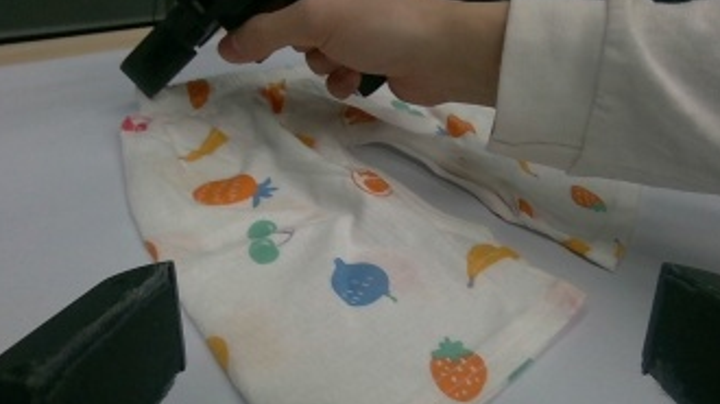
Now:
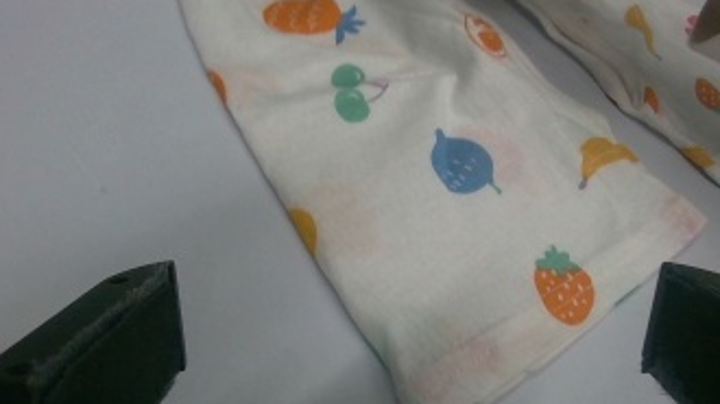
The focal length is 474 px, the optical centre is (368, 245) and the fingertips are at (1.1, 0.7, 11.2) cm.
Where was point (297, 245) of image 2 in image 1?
[213, 366]
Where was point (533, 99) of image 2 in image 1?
[419, 223]
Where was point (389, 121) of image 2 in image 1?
[296, 258]
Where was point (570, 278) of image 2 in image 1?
[463, 362]
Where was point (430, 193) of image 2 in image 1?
[332, 309]
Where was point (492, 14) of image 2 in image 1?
[381, 166]
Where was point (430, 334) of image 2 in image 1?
out of view
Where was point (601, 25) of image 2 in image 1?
[478, 159]
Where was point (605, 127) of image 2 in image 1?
[488, 235]
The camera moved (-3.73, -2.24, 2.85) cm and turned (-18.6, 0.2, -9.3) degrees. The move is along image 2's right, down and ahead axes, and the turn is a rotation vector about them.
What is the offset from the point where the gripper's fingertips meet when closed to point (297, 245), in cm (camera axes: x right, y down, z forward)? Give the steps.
Same point in image 1: (213, 366)
Lens distortion: small
Without the rotation = (213, 366) rotated by (18.6, -0.2, 9.3) degrees = (210, 184)
Shift in x = 210 − 297 = -87 px
Pixels from centre = 210 − 368 = -158 px
Depth = (focal length × move right − pixels from centre × move ahead) ÷ shift = (474 × (-3.73) − (-158) × 2.85) ÷ (-87) = (-1768.02 − (-450.3)) ÷ (-87) = -1317.72 ÷ (-87) = 15.1 cm
Right of the camera = (x − centre x) × depth ÷ focal length = (297 − 368) × 15.1 ÷ 474 = -2.3 cm
Down from the camera = (y − centre y) × depth ÷ focal length = (245 − 245) × 15.1 ÷ 474 = 0.0 cm
Offset = (right, down, depth) − fingertips = (-2.3, 0.0, 15.1) − (1.1, 0.7, 11.2) = (-3.4, -0.7, 3.9) cm
Between the fingers? no
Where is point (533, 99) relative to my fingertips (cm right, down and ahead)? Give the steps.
Same point in image 1: (419, 223)
Lens distortion: small
Without the rotation = (419, 223) rotated by (18.6, -0.2, 9.3) degrees = (437, 71)
Shift in x = 437 − 533 = -96 px
Pixels from centre = 437 − 368 = 69 px
Depth = (focal length × move right − pixels from centre × move ahead) ÷ shift = (474 × (-3.73) − 69 × 2.85) ÷ (-96) = (-1768.02 − 196.65) ÷ (-96) = -1964.67 ÷ (-96) = 20.5 cm
Right of the camera = (x − centre x) × depth ÷ focal length = (533 − 368) × 20.5 ÷ 474 = 7.1 cm
Down from the camera = (y − centre y) × depth ÷ focal length = (99 − 245) × 20.5 ÷ 474 = -6.3 cm
Offset = (right, down, depth) − fingertips = (7.1, -6.3, 20.5) − (1.1, 0.7, 11.2) = (6.0, -7.0, 9.3) cm
Between the fingers? no
